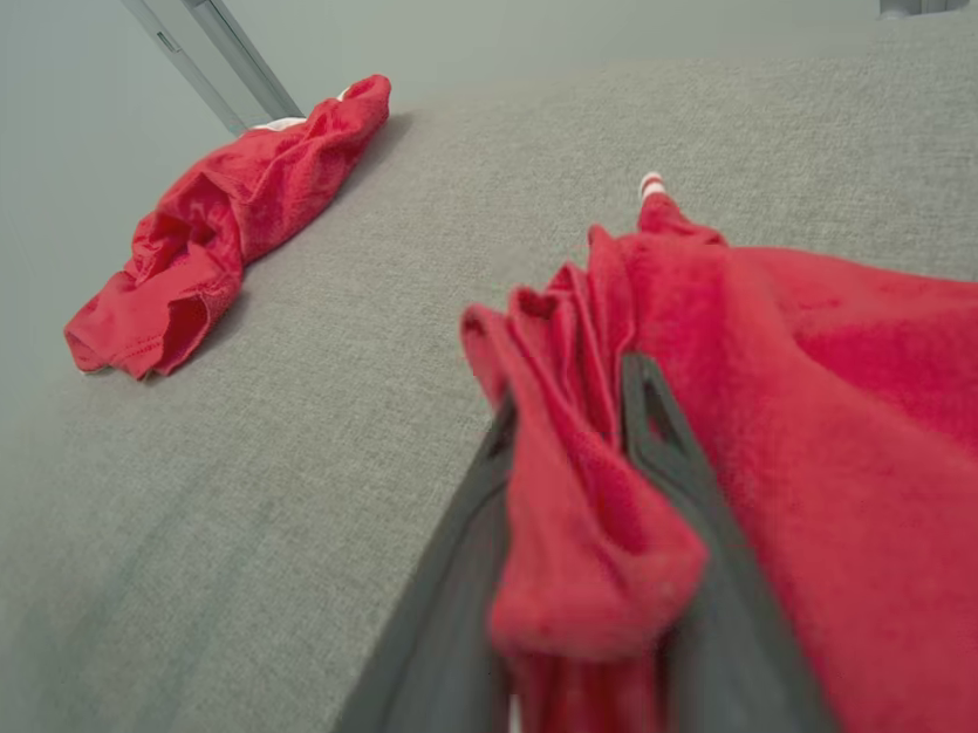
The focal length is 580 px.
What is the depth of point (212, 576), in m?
0.204
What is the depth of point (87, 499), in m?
0.273
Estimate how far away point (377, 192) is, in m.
0.360
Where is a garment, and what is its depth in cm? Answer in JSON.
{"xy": [262, 184], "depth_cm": 34.9}
